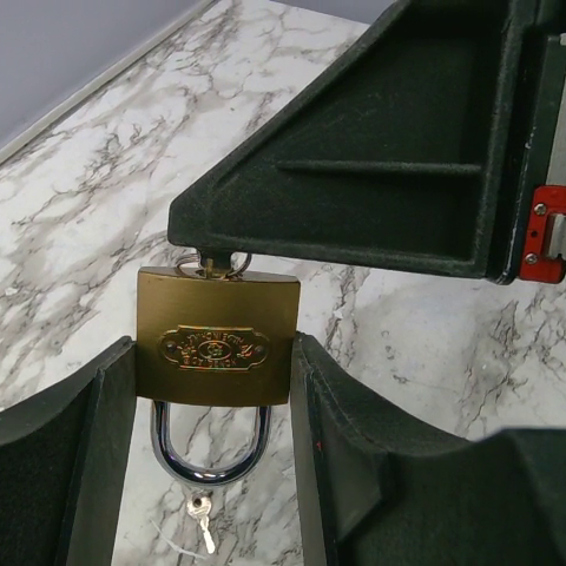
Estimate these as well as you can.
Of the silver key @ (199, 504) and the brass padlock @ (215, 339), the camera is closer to the brass padlock.
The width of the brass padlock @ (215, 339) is 0.046 metres.
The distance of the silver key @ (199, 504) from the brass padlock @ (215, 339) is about 0.200 metres.
